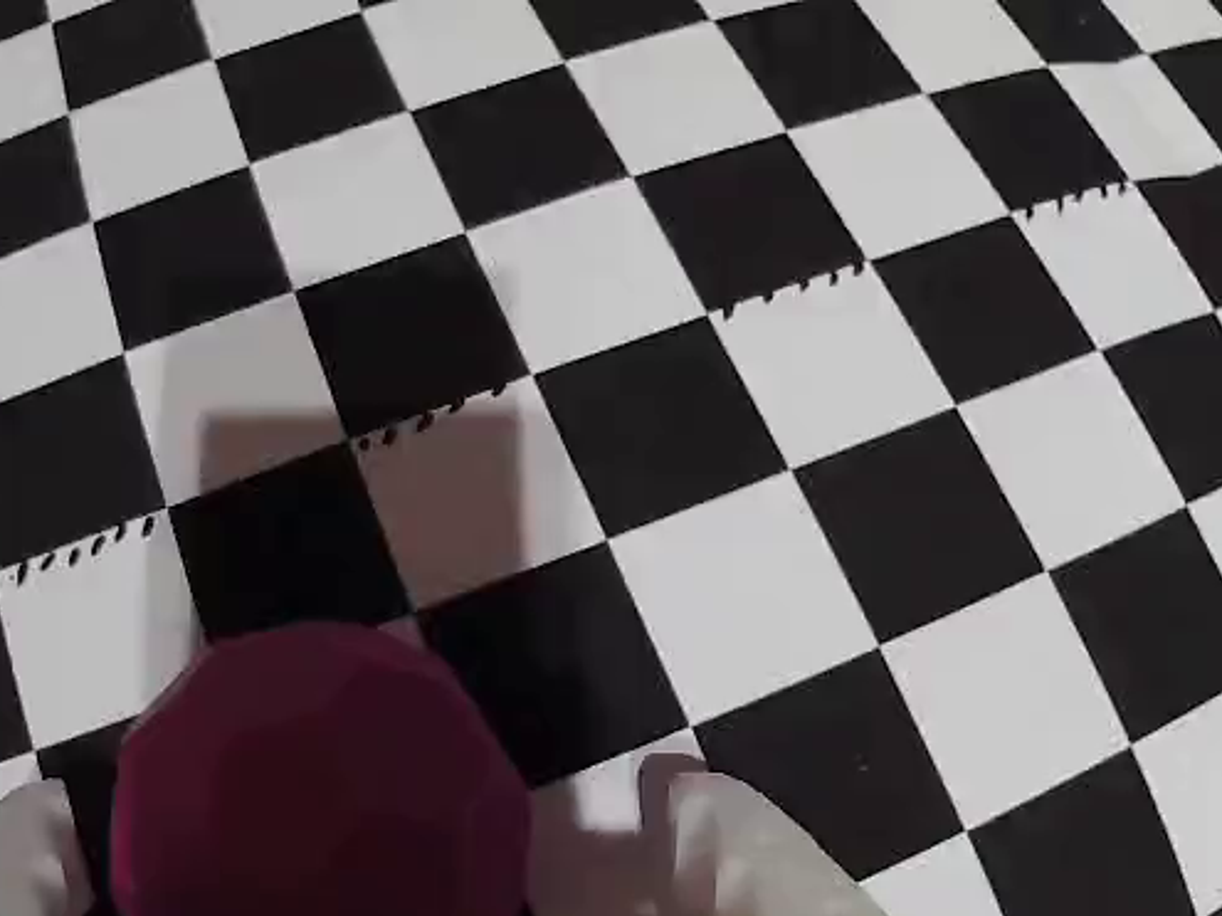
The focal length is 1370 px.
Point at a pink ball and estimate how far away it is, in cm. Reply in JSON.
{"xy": [322, 816], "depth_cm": 9.3}
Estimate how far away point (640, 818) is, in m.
0.123
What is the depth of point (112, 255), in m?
0.145
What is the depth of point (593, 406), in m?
0.138
